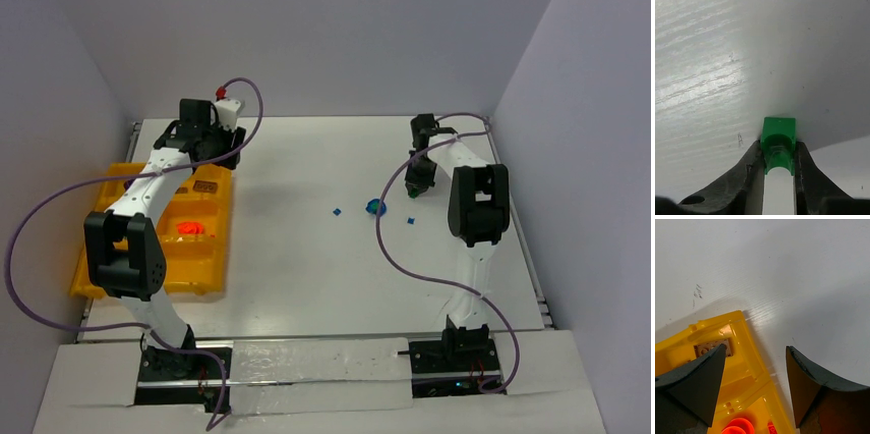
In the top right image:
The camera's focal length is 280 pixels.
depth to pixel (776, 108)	5 inches.
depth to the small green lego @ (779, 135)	5 inches.
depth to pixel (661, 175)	7 inches.
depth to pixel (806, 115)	5 inches.
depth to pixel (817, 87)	5 inches.
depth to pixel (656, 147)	6 inches.
